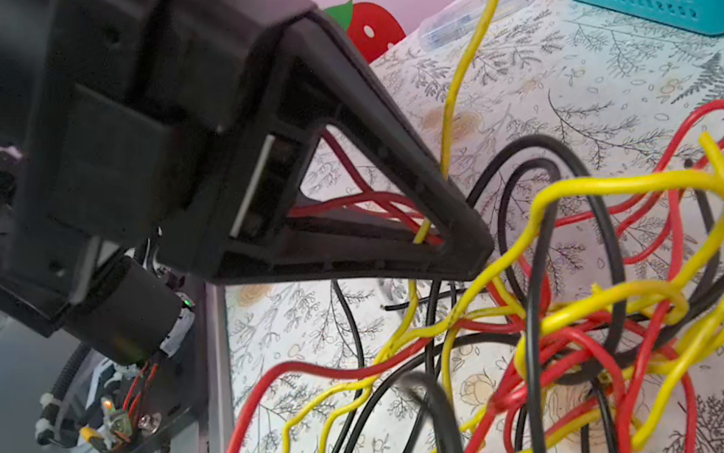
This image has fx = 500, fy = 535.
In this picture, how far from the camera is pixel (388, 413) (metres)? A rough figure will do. 0.25 metres
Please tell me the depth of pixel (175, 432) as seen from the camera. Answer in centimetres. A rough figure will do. 34 centimetres
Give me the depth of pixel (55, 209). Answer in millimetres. 108 millimetres
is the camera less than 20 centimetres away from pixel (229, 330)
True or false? False
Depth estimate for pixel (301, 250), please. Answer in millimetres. 145 millimetres
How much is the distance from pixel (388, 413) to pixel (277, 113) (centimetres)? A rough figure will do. 18 centimetres
